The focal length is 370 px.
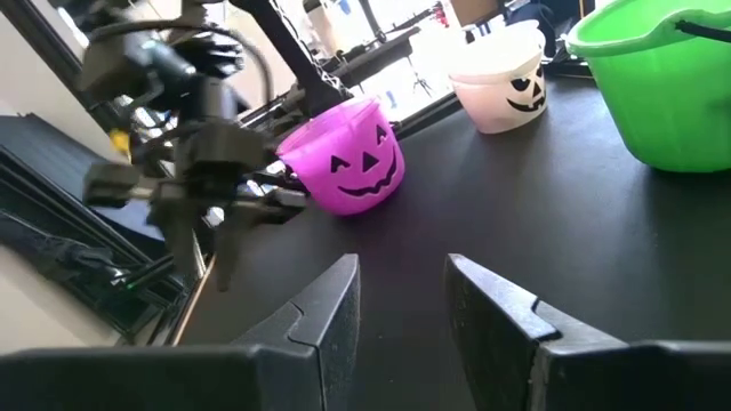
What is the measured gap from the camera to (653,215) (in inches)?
11.22

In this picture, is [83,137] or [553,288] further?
[83,137]

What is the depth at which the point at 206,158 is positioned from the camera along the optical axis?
0.953 feet

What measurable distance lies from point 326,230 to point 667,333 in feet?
1.40

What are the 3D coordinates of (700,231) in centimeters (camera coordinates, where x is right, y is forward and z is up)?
(22.7, 25.4, -1.8)

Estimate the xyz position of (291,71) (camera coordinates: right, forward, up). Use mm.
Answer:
(-140, 637, 231)

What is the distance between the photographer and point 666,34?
0.22 m

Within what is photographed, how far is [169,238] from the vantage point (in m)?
0.30

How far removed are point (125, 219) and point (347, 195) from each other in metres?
2.70

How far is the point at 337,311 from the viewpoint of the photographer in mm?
70

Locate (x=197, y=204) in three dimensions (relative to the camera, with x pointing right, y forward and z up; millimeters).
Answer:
(-156, 327, 1)

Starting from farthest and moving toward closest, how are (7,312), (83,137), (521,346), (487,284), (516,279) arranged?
(83,137)
(7,312)
(516,279)
(487,284)
(521,346)

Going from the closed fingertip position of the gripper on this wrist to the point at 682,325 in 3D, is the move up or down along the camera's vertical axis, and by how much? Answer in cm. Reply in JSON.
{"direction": "down", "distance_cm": 5.0}

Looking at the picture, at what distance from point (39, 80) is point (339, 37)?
2619 millimetres

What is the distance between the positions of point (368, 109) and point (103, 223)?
277.6cm

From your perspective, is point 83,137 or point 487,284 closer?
point 487,284

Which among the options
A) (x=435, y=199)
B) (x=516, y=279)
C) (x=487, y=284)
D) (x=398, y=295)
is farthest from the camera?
(x=435, y=199)

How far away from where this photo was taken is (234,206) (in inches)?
13.10

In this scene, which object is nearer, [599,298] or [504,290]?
[504,290]

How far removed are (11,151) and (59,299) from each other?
1021mm

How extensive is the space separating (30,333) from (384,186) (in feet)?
9.90

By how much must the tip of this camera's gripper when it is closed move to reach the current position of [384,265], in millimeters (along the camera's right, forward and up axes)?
(2, 299, -47)

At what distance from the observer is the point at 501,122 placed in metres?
0.54

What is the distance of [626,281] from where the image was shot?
25.0 cm

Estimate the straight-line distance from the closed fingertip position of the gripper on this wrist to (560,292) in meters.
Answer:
0.21

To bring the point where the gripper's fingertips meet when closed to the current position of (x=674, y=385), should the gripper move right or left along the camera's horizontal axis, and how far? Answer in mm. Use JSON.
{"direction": "right", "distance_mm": 19}

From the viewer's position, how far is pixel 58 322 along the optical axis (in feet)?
8.19
